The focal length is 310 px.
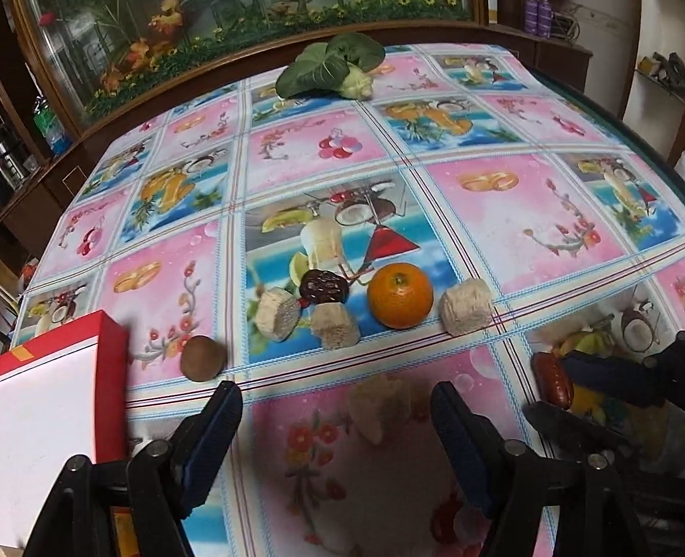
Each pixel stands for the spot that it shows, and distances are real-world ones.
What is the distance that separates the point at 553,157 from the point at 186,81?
3.939 feet

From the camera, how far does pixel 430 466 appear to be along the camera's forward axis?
0.370ft

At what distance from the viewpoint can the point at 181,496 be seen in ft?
0.183

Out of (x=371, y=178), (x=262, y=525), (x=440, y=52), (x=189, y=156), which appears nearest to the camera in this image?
(x=262, y=525)

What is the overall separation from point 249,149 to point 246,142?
2.0 cm

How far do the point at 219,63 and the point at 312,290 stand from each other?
116.3cm

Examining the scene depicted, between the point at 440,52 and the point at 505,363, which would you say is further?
the point at 440,52

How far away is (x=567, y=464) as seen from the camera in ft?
0.196

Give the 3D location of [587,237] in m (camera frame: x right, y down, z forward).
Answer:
(0.177, -0.034, 0.172)

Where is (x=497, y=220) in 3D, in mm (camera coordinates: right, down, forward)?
(105, -41, 190)

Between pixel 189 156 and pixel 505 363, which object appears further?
pixel 189 156

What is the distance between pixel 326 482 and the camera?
115 millimetres

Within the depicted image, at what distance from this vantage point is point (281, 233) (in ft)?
0.691

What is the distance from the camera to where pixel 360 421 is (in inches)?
5.12

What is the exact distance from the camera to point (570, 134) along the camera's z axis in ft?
0.854

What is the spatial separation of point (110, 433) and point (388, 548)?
0.153 meters

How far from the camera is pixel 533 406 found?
110 millimetres
